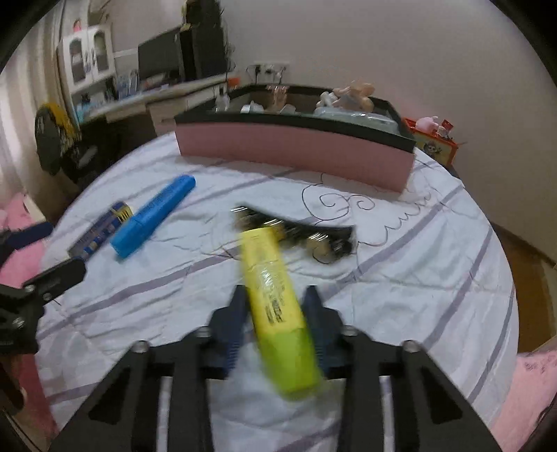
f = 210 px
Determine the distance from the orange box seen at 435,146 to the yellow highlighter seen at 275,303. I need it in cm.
123.7 centimeters
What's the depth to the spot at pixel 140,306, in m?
0.115 meters
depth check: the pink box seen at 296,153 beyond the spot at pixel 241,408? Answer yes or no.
yes
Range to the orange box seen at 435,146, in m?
0.824 meters
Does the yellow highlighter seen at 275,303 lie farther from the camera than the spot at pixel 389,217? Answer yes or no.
no
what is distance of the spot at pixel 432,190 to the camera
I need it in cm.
19.3 centimeters
